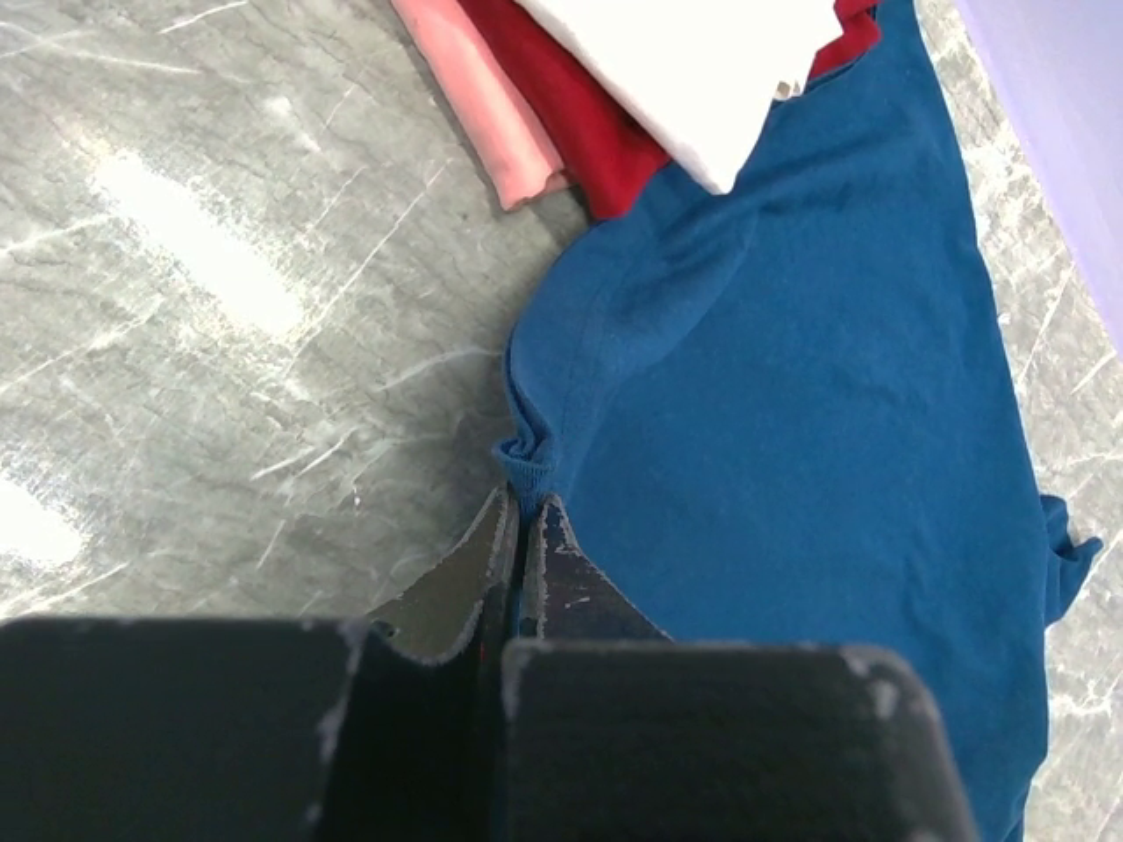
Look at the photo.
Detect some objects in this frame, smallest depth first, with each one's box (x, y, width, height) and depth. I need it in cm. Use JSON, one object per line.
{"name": "white folded cloth", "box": [516, 0, 326, 193], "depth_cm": 24.4}
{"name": "red folded cloth", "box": [460, 0, 419, 219], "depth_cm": 24.8}
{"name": "pink folded cloth", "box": [391, 0, 178, 210], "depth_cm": 25.8}
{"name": "lavender plastic bin", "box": [956, 0, 167, 351], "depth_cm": 40.4}

